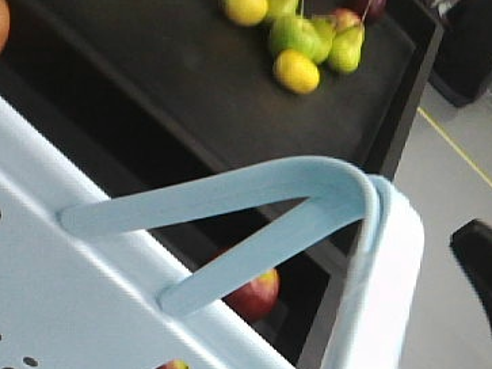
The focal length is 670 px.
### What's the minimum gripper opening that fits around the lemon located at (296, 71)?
7.3 centimetres

